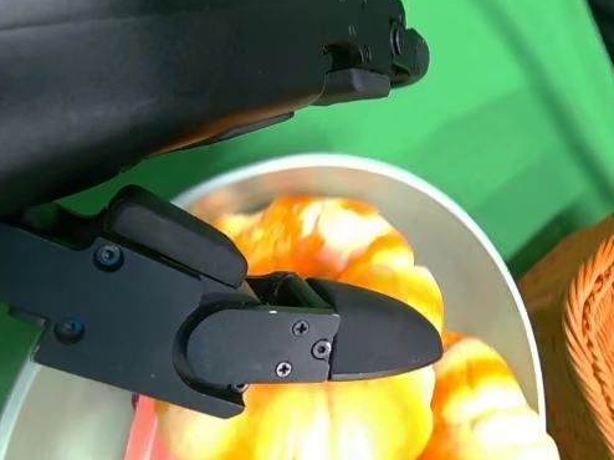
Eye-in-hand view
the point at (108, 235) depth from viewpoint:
0.098 m
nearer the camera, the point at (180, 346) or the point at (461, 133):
the point at (180, 346)
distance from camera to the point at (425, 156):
0.305 m
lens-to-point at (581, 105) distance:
0.388 m
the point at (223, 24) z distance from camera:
0.080 m
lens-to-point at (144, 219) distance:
0.102 m
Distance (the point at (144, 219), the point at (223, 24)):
0.043 m
